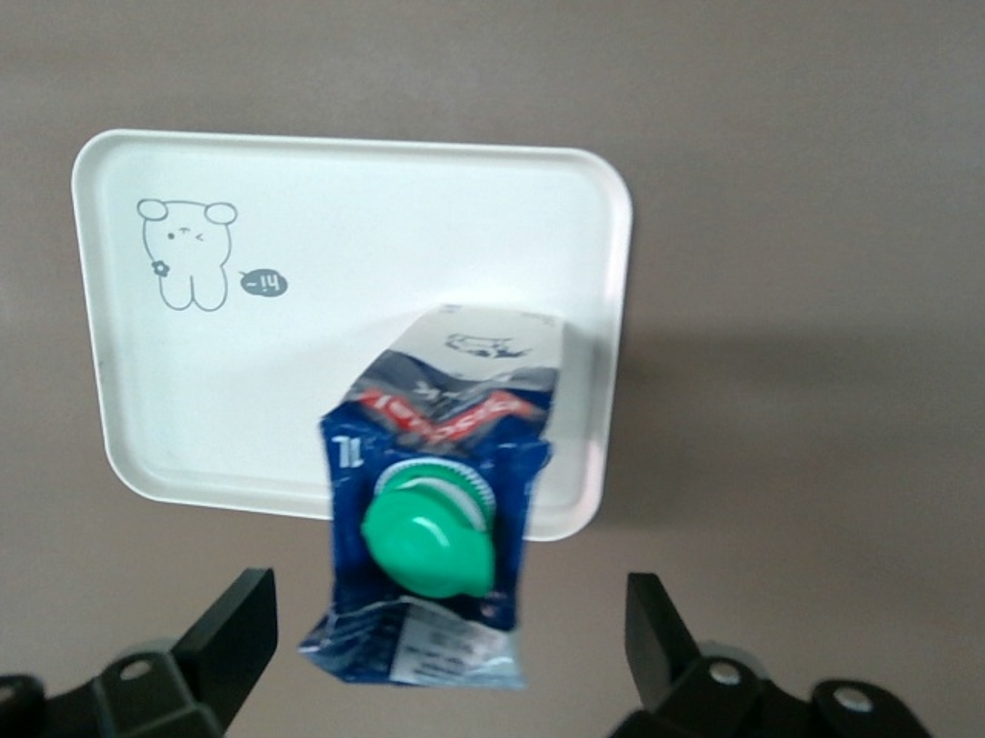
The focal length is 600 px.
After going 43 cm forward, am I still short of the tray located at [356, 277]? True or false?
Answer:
False
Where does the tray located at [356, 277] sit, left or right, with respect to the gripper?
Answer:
left
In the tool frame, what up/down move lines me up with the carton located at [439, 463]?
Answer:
Up: 3.3 cm
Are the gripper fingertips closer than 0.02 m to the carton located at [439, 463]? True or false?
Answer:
False
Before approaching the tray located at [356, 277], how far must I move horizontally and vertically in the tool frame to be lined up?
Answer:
Left: 6.6 cm, then up: 9.2 cm
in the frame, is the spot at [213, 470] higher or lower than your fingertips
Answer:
Higher
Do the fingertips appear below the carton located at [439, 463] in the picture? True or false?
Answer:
True
